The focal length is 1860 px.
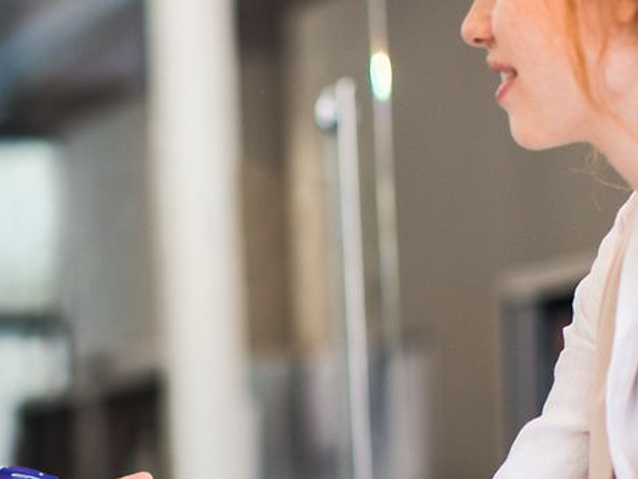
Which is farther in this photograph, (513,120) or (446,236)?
(446,236)

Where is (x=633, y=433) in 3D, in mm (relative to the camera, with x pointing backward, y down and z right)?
(-1360, 137, 218)

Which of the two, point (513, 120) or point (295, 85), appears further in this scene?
point (295, 85)

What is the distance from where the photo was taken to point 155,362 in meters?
5.06

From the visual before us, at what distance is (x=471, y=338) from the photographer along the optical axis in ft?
16.4

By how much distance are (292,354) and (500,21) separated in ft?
12.2

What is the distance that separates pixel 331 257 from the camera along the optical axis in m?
4.53

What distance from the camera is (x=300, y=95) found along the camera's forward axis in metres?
5.00

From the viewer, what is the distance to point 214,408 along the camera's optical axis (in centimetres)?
502

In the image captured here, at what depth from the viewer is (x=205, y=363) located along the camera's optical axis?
5.03 metres

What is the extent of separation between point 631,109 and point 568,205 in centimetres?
300

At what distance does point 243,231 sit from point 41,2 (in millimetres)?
876

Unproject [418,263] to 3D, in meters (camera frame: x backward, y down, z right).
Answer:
(-5.04, 0.06, 0.26)

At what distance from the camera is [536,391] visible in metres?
4.48

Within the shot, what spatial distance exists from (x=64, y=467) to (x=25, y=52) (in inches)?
45.8

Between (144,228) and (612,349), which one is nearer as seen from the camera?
(612,349)

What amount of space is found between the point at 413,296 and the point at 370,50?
721mm

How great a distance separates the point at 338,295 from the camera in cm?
400

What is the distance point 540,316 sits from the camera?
4.48m

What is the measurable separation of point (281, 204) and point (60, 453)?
2.98 feet

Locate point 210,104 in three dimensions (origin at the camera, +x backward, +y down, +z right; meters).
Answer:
(-5.10, -0.37, -0.30)
